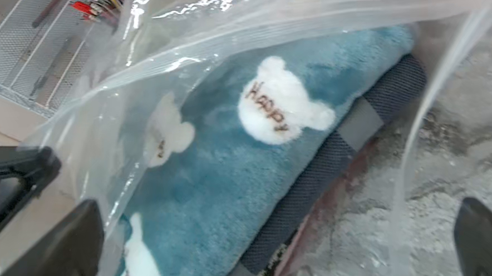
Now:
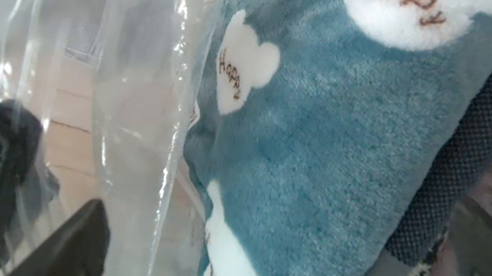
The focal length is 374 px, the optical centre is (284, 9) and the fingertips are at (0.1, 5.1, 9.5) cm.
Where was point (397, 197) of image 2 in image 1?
[249, 228]
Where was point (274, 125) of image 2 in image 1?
[184, 178]
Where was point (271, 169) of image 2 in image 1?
[178, 207]
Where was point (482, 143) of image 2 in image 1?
[302, 200]
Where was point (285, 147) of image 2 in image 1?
[189, 194]
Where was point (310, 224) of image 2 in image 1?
[197, 242]
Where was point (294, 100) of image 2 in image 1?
[199, 164]
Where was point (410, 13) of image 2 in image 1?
[270, 123]
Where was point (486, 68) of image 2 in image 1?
[308, 157]
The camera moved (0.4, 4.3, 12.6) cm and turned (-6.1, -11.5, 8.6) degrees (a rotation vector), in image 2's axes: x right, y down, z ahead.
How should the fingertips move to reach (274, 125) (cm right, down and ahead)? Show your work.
Match in image 1: (184, 178)
Lens distortion: small, but non-square pixels can throw off triangulation
Depth by eye ≈ 17.7 cm
Right of the camera ≈ -0.5 cm
Down from the camera ≈ 5.1 cm
From the fingertips = (right, down, depth) - fingertips = (-0.5, 5.1, 17.7) - (0.1, 5.1, 9.5) = (-0.6, 0.0, 8.2) cm
Between the fingers? no
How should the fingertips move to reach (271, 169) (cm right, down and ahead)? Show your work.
Match in image 1: (178, 207)
Lens distortion: small, but non-square pixels can throw off triangulation
Depth by eye ≈ 17.1 cm
Right of the camera ≈ -0.6 cm
Down from the camera ≈ 6.9 cm
From the fingertips = (right, down, depth) - fingertips = (-0.6, 6.9, 17.1) - (0.1, 5.1, 9.5) = (-0.7, 1.8, 7.6) cm
Between the fingers? no
